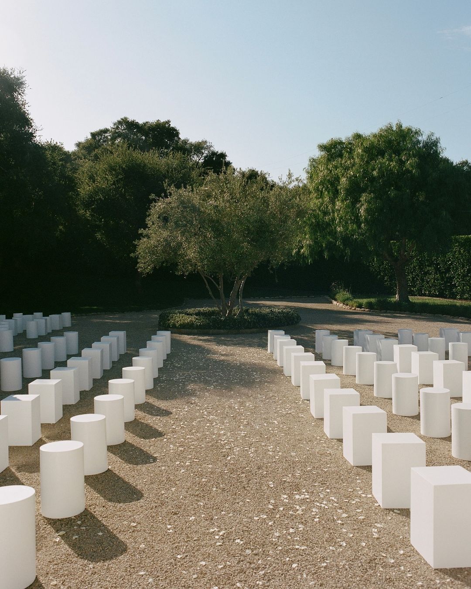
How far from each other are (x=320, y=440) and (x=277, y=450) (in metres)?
0.62

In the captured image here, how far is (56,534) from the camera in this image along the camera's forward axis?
374 cm

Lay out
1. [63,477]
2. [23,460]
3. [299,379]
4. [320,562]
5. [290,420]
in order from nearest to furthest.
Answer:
[320,562] < [63,477] < [23,460] < [290,420] < [299,379]

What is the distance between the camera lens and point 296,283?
1192 inches

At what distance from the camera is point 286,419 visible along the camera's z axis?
6.49 m

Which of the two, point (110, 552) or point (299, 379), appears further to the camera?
point (299, 379)

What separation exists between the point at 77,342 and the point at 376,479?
8.77 meters

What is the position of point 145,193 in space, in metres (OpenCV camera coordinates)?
(-4.14, -4.66, 23.05)

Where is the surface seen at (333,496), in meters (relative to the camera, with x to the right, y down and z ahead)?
(0.83, 1.72, 4.28)

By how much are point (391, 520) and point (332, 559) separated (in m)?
0.78

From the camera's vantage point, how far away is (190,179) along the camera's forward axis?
2370cm

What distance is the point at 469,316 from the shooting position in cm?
1733

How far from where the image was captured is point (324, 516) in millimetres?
3918

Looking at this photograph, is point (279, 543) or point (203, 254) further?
point (203, 254)

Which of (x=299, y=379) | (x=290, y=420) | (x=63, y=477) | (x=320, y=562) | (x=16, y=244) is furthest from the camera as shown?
(x=16, y=244)

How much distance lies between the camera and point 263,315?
15.5m

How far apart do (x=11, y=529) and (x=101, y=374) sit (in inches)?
238

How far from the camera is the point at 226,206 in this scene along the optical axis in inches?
566

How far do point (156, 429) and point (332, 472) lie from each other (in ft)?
7.60

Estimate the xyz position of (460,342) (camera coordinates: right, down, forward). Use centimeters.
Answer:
(434, 93, 968)

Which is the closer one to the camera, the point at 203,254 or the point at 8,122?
the point at 203,254

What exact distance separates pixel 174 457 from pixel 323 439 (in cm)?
173

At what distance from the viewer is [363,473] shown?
4.77 m
